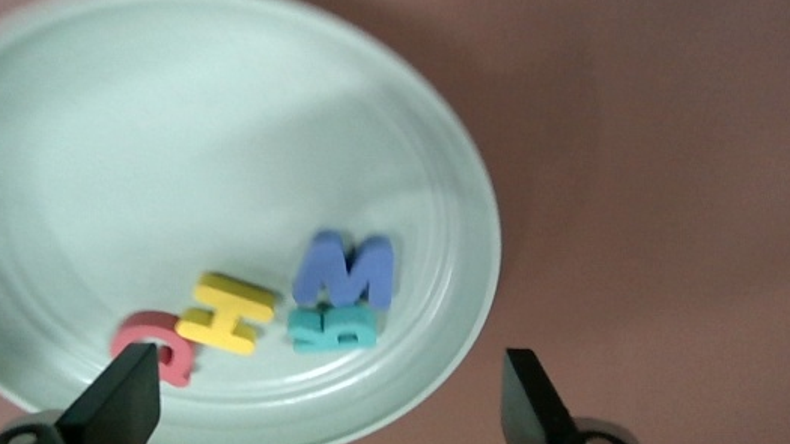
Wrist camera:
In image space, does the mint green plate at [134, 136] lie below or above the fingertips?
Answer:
Above.
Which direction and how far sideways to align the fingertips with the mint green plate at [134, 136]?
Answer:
Left by 7.0 cm.
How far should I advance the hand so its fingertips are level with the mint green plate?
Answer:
Roughly 4.1 cm.
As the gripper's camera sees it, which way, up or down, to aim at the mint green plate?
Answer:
Up.
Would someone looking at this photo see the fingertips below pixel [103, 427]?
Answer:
No.
